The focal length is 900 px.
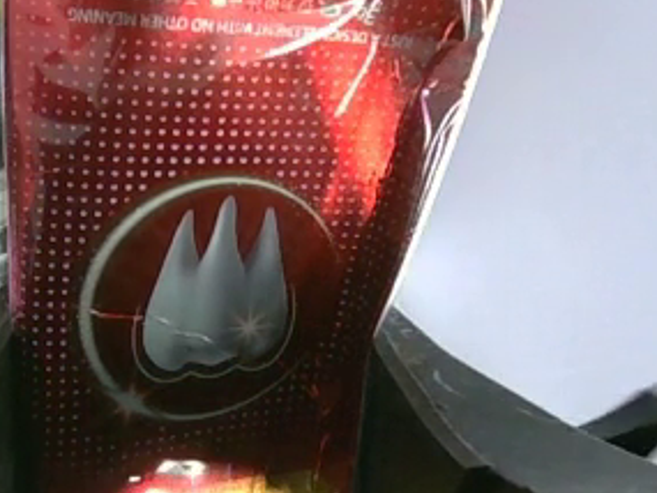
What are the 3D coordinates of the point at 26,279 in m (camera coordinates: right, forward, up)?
(-0.036, 0.104, -0.004)

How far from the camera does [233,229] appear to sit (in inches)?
4.23

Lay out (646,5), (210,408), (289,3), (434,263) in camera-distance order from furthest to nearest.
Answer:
(434,263), (646,5), (210,408), (289,3)

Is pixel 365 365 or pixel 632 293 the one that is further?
pixel 632 293

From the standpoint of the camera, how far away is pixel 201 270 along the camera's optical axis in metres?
0.109

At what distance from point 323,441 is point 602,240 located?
0.705 metres

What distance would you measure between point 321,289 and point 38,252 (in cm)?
3.5

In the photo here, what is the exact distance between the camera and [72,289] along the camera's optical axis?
0.105 metres

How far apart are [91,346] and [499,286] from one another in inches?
29.07

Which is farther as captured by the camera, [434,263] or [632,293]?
[434,263]

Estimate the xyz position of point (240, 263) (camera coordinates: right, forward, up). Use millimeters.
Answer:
(-11, 110, -2)

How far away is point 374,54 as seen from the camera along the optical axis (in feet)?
0.337

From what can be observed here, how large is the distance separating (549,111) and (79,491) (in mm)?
742

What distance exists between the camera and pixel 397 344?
0.378ft

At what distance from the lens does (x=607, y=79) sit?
79.0cm

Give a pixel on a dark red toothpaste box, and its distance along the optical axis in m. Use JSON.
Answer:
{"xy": [236, 321], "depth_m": 0.113}

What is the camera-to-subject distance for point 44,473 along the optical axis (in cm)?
11.5

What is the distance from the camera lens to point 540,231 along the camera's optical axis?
81.2 centimetres
